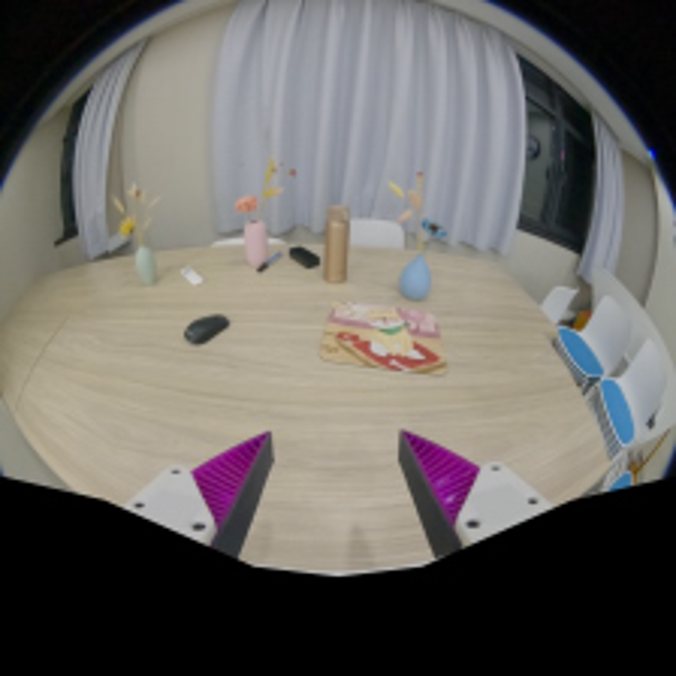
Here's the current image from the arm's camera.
Q1. I need to know: is the point at (291, 484) nearer the camera than the point at (556, 387) is?
[A] No
[B] Yes
A1. B

Q2. For the point at (131, 239) and the point at (291, 321), whose distance to the camera is larger?
[A] the point at (131, 239)
[B] the point at (291, 321)
A2. A

Q3. What is the Euclidean distance between the point at (215, 218) and the point at (291, 484)?
[A] 20.8 inches
[B] 33.4 inches
[C] 53.6 inches
A3. C

Q4. Does the point at (493, 360) fall at a range of less than 10 inches from the camera?
[A] No
[B] Yes
A4. A

Q5. What depth does the camera see the point at (215, 218) at?
[A] 47.6 inches
[B] 82.4 inches
A5. A

